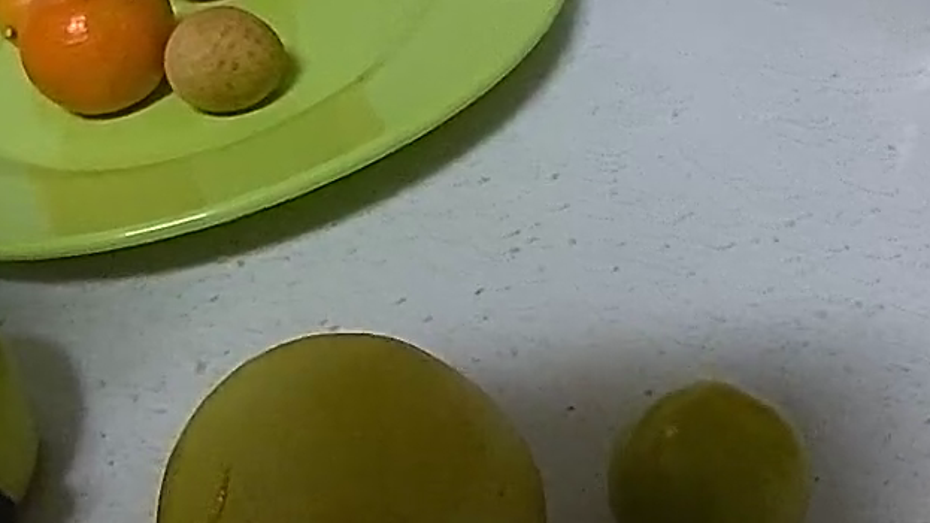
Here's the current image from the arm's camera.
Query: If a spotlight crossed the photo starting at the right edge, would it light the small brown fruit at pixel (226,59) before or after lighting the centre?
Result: after
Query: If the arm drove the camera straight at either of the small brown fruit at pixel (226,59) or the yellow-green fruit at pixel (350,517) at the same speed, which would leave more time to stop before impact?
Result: the small brown fruit
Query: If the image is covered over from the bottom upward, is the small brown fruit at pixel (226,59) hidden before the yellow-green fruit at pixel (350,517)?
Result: no
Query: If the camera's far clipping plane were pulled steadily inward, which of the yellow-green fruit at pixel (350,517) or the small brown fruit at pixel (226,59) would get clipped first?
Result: the small brown fruit
